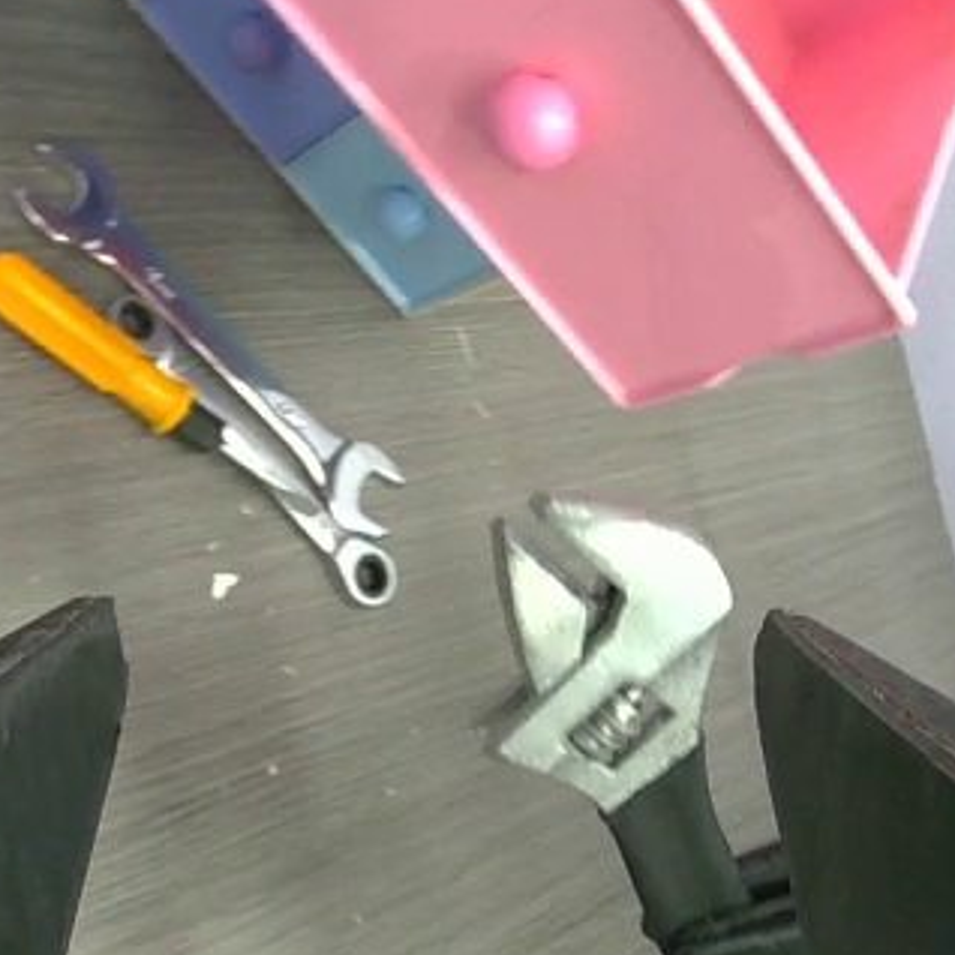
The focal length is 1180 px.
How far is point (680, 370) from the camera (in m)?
0.270
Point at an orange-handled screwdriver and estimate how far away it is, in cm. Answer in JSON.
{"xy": [22, 295], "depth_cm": 34.7}
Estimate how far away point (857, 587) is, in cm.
65.0
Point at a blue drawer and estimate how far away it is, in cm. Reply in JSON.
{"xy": [196, 1], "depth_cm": 39.6}
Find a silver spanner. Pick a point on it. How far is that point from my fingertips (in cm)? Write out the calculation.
Where the fingertips would meet: at (437, 628), depth ≈ 14.9 cm
Silver spanner: at (82, 217), depth ≈ 37.5 cm
Ahead = object depth - fingertip depth = 37.5 - 14.9 = 22.6 cm
Right of the fingertips ≈ -11.7 cm
Down from the fingertips ≈ -10.5 cm
Distance = √(ahead² + right² + down²) = √(22.6² + (-11.7)² + (-10.5)²) = 27.5 cm
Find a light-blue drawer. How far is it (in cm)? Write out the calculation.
Location: (364, 190)
Opposite edges: (320, 142), (451, 295)
Size in the image = √((451 - 320)² + (295 - 142)²) = 201 px
Actual size ≈ 7.3 cm
Distance = focal length · actual size / size in the image = 1180 · 7.3 / 201 = 42.9 cm
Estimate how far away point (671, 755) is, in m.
0.209
